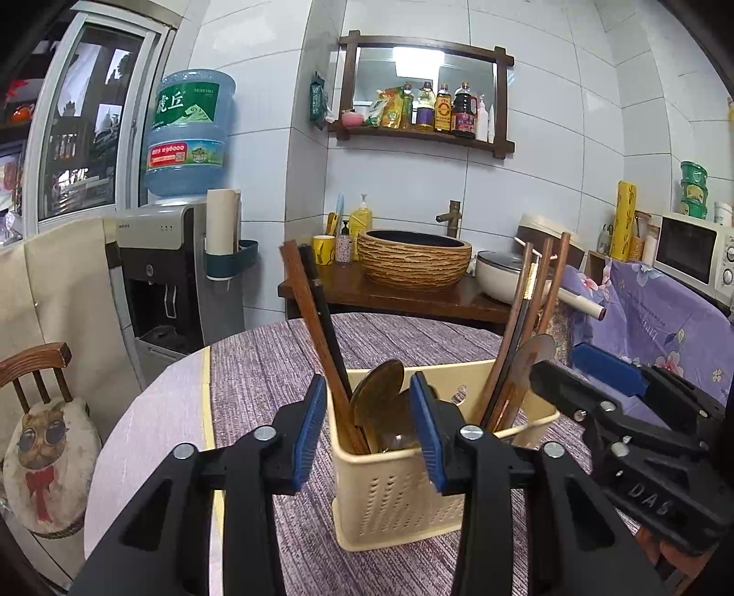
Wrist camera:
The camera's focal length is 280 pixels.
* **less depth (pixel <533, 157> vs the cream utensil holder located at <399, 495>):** the cream utensil holder located at <399, 495>
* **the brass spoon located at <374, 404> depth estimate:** 16 centimeters
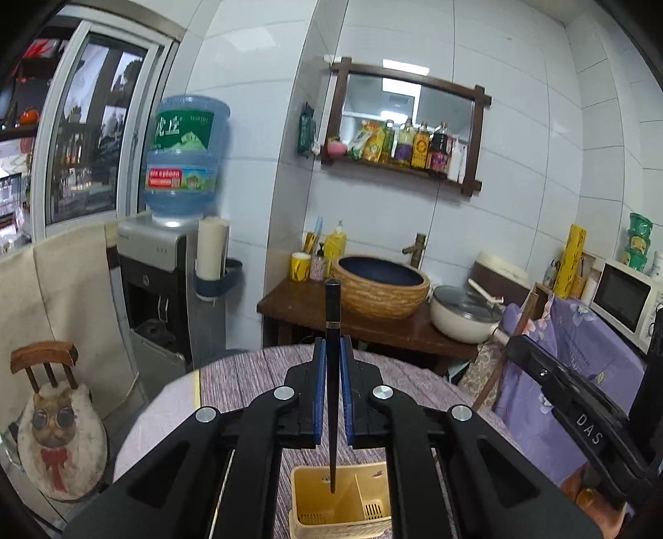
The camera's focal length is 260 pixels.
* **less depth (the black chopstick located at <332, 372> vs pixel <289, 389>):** pixel <289, 389>
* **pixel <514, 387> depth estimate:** 65 centimeters
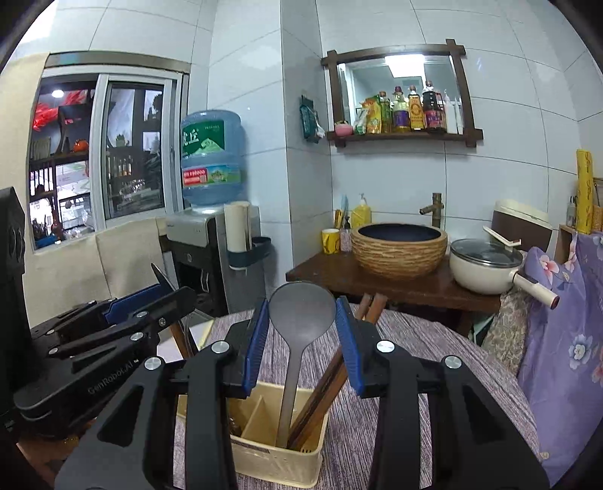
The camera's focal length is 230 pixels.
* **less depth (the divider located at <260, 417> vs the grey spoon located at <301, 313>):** the grey spoon
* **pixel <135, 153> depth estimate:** 81 centimeters
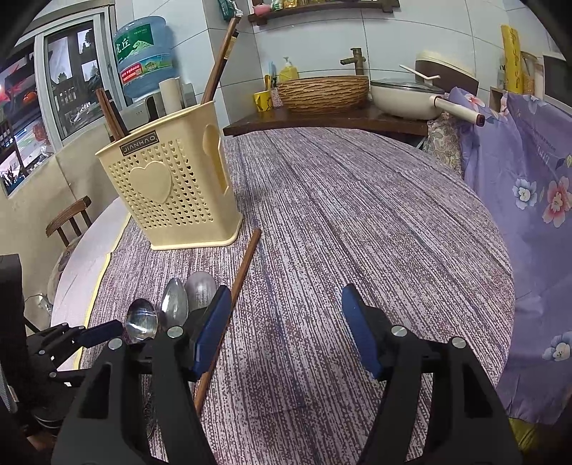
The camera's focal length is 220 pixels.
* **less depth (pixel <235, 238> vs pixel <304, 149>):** pixel <235, 238>
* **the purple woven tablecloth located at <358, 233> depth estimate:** 23 centimeters
